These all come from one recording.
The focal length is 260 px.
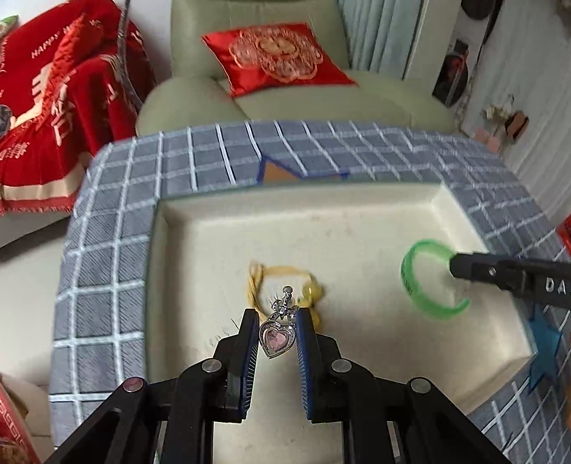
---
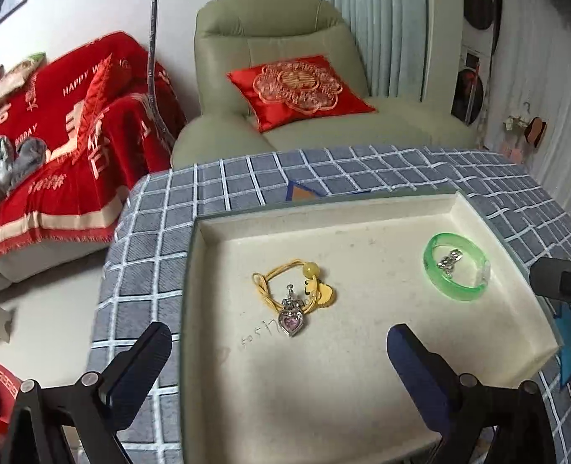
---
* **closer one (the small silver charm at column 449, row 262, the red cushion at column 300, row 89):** the small silver charm
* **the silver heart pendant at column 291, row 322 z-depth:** 17.4 cm
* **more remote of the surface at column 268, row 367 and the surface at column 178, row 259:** the surface at column 178, row 259
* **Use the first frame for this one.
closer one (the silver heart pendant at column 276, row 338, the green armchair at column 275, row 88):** the silver heart pendant
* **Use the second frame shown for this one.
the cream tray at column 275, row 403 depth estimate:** 13.6 cm
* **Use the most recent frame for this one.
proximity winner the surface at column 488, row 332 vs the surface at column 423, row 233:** the surface at column 488, row 332
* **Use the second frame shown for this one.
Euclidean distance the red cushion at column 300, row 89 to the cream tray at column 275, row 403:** 85.8 cm
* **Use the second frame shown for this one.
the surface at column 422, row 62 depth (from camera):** 87.3 cm
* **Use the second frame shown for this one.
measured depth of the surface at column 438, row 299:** 18.5 cm
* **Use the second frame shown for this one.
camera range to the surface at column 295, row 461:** 10.8 cm
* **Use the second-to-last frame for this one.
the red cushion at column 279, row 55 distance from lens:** 67.7 cm
